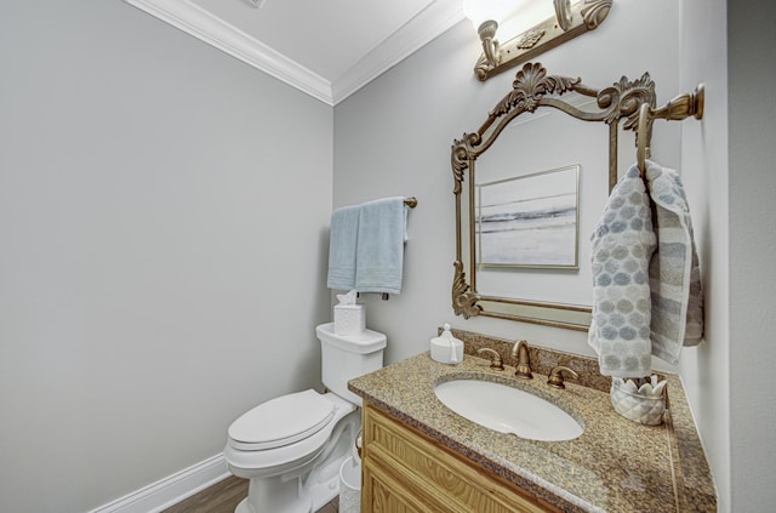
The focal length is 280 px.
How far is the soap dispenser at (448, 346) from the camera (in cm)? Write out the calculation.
Endpoints: (446, 323), (446, 364)
Actual size: about 16.5 cm
Size in the image = 364 - 323 = 41 px
Depth = focal length * actual size / size in the image = 280 * 16.5 / 41 = 112.7 cm
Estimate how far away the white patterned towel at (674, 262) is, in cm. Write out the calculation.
Endpoints: (672, 168), (676, 363)
Actual size: about 33.9 cm
Size in the image = sqrt((676 - 672)^2 + (363 - 168)^2) = 195 px
Depth = focal length * actual size / size in the image = 280 * 33.9 / 195 = 48.7 cm
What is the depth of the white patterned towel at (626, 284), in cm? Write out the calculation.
Endpoints: (633, 164), (625, 378)
Actual size: about 38.7 cm
Size in the image = sqrt((633 - 625)^2 + (378 - 164)^2) = 214 px
Depth = focal length * actual size / size in the image = 280 * 38.7 / 214 = 50.6 cm
